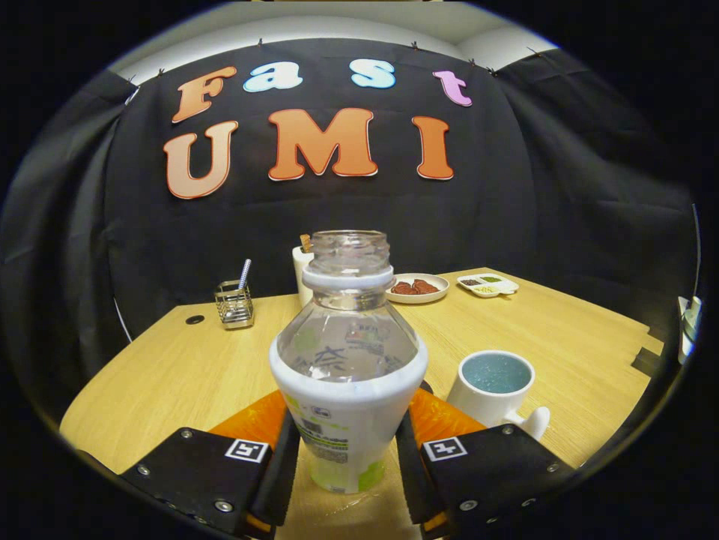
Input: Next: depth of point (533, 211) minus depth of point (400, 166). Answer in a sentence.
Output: In this image, point (533, 211) is behind point (400, 166) by roughly 18.2 centimetres.
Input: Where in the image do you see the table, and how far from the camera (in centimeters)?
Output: (178, 376), 26.7 centimetres
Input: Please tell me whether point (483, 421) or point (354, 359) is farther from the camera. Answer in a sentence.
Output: Between point (483, 421) and point (354, 359), the one lying at greater depth is point (483, 421).
